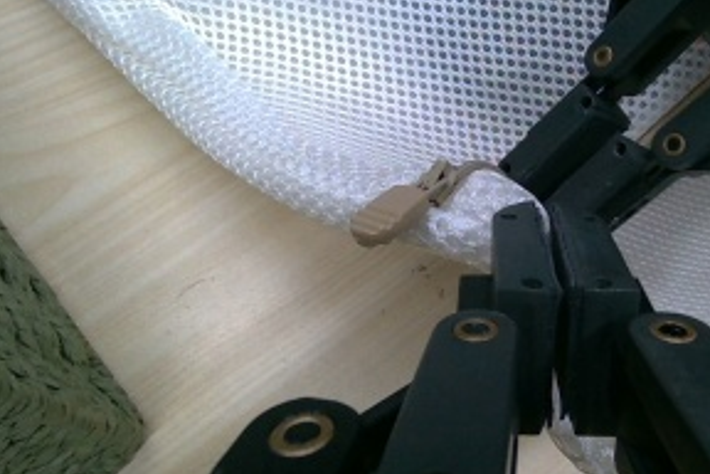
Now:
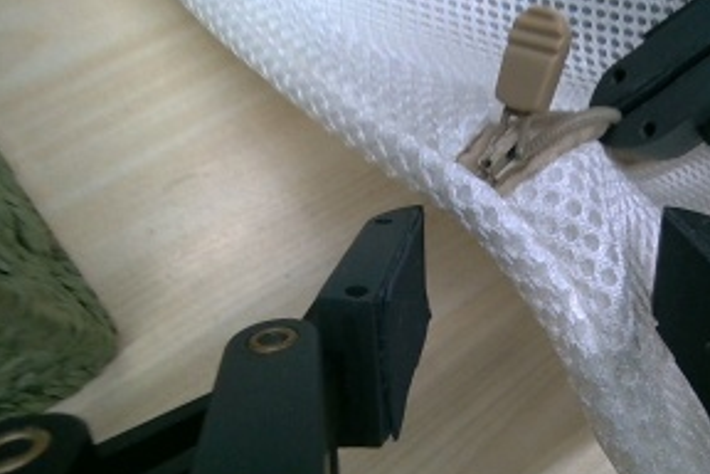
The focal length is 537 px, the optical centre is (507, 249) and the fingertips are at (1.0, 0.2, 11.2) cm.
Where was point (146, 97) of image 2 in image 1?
[161, 218]
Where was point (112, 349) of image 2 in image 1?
[140, 437]
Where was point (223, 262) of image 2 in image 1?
[230, 353]
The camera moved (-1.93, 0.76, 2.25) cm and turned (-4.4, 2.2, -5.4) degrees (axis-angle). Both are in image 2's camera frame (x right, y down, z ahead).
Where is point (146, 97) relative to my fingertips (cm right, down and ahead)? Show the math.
Match in image 1: (161, 218)
Lens distortion: small
Without the rotation = (161, 218) rotated by (4.4, -2.2, 5.4) degrees = (134, 140)
Parallax in y = 140 - 97 = 43 px
Pixels from centre = 140 - 249 = -109 px
Depth = (focal length * move down - pixels from centre * move ahead) / parallax = (537 * 0.76 - (-109) * 2.25) / 43 = (408.12 - (-245.25)) / 43 = 653.37 / 43 = 15.2 cm
Right of the camera = (x - centre x) * depth / focal length = (146 - 507) * 15.2 / 537 = -10.2 cm
Down from the camera = (y - centre y) * depth / focal length = (97 - 249) * 15.2 / 537 = -4.3 cm
From the fingertips = (right, down, depth) - fingertips = (-10.2, -4.3, 15.2) - (1.0, 0.2, 11.2) = (-11.2, -4.5, 4.0) cm
Between the fingers? no
